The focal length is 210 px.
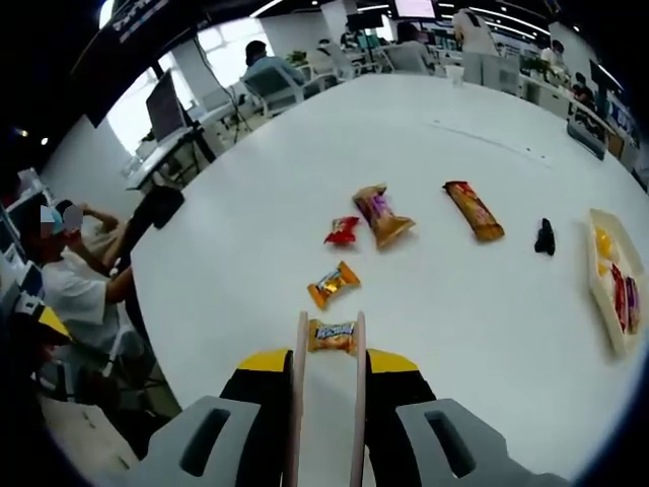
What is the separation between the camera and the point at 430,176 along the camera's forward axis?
0.241m

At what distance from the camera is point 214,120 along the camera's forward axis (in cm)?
148.1

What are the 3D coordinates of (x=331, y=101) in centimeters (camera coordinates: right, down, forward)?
(1.0, -45.1, 53.6)

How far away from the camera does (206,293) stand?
0.744ft

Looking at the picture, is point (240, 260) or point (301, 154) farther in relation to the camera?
point (301, 154)

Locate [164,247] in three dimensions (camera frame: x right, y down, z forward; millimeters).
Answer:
(-307, -8, 322)

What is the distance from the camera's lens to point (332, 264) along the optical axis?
20.5 centimetres

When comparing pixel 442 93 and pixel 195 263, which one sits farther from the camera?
pixel 442 93

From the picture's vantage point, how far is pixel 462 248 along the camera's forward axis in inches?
6.93

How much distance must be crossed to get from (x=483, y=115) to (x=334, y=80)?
7.895 ft

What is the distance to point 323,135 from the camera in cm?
38.4

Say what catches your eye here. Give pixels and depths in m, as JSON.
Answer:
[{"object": "small red packet", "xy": [343, 230], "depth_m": 0.204}, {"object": "big white counter", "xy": [255, 194], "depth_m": 0.317}, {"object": "long brown bar", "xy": [473, 210], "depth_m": 0.181}, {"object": "small orange-wrapped candy", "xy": [332, 335], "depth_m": 0.158}, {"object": "larger orange-purple packet", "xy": [383, 215], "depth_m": 0.195}]

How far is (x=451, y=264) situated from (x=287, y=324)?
157mm

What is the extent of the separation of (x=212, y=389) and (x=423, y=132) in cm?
47.2

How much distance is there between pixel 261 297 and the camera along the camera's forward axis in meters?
0.204

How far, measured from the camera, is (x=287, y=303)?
192 mm

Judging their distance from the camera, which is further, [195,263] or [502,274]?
[195,263]

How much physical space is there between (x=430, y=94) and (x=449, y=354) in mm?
645
